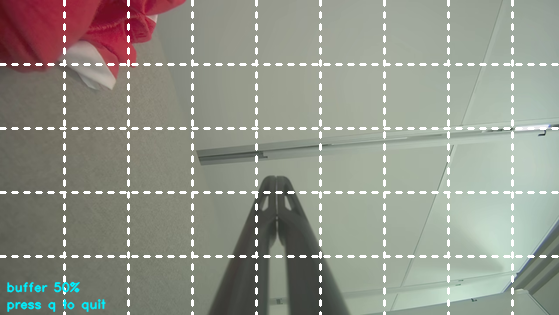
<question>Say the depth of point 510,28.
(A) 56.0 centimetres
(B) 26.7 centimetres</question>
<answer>A</answer>
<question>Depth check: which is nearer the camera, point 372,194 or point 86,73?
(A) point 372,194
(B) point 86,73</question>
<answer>B</answer>
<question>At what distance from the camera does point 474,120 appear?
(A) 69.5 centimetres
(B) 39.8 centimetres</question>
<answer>A</answer>
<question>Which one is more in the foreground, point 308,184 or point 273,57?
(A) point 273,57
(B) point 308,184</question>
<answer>A</answer>
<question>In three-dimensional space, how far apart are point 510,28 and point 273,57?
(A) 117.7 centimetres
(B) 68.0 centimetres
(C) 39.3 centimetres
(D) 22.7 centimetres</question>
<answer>B</answer>
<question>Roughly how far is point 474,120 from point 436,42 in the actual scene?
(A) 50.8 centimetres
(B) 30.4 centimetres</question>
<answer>B</answer>
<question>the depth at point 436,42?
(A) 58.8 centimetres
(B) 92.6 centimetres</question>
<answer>A</answer>
